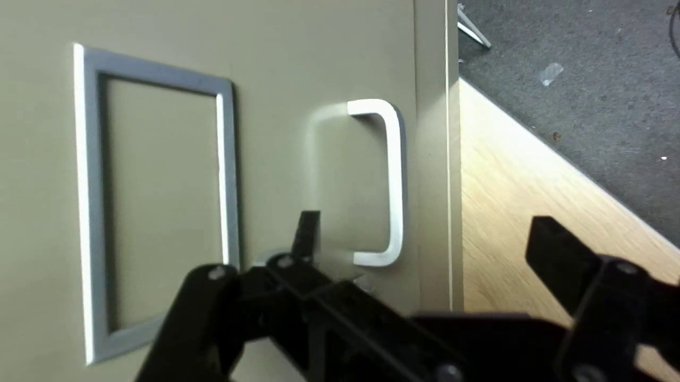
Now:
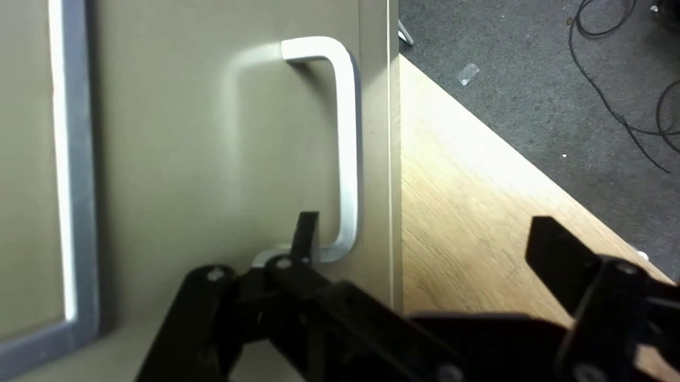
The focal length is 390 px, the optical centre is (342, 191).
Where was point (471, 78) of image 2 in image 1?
[554, 78]
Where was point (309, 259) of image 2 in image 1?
on the gripper
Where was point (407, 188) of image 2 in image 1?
[467, 200]
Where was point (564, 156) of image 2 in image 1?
[663, 158]
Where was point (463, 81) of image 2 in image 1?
[545, 82]
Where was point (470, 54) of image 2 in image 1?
[553, 53]
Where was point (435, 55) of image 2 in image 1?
[514, 57]
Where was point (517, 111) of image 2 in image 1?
[606, 111]
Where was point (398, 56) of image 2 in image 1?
[458, 81]
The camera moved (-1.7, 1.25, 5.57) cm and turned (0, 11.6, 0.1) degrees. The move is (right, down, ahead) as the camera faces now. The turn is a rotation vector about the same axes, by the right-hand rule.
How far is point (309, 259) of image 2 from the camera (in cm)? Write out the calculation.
Match in image 1: it moves with the camera, so can't triangulate
Depth ≈ 12.7 cm
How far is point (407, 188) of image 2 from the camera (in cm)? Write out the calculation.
Match in image 1: (467, 200)
Lens distortion: small
Without the rotation = (467, 200) rotated by (0, -11.6, -0.1) degrees = (384, 199)
Parallax in x = 384 − 407 = -23 px
Pixels from centre = 384 − 342 = 42 px
Depth = (focal length × move right − pixels from centre × move ahead) ÷ parallax = (390 × (-1.7) − 42 × 5.57) ÷ (-23) = (-663 − 233.94) ÷ (-23) = -896.94 ÷ (-23) = 39.0 cm
